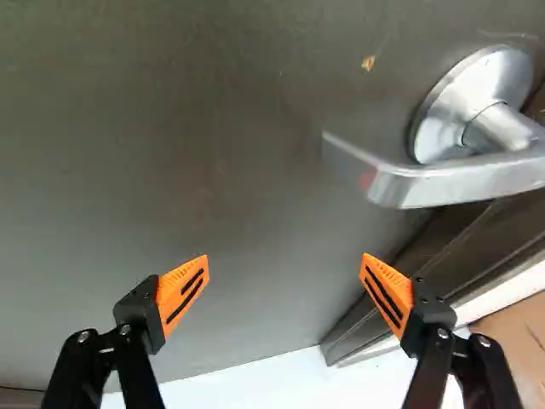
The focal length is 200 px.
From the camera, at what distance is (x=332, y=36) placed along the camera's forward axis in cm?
10.0

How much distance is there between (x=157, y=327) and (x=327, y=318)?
514 millimetres

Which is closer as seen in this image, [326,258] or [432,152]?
[432,152]

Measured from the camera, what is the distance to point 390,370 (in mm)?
827

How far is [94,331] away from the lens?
0.108 metres

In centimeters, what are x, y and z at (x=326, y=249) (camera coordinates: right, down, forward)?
(5.9, 4.7, 25.9)

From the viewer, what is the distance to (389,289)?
13.7 centimetres

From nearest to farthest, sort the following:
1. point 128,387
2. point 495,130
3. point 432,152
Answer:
point 128,387
point 495,130
point 432,152

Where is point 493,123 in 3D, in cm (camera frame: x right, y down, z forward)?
(13.5, -5.6, 12.5)

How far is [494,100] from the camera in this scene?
12.8cm

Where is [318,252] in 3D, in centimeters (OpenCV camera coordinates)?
(5.0, 5.2, 26.1)

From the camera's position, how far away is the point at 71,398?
0.245 feet

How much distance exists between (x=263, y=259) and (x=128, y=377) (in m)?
0.166

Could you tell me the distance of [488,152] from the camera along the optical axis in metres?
0.129

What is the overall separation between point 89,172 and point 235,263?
0.509 feet

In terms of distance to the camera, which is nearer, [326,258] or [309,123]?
[309,123]

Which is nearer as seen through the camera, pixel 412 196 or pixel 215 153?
pixel 412 196

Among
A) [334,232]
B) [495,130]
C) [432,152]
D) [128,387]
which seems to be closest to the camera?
[128,387]

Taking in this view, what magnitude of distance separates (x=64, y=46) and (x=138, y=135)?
0.044 metres

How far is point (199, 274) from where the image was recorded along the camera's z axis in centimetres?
16.6

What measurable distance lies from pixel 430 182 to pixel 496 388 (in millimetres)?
89

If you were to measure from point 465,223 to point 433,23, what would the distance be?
0.201m

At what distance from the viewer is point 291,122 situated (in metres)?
0.128
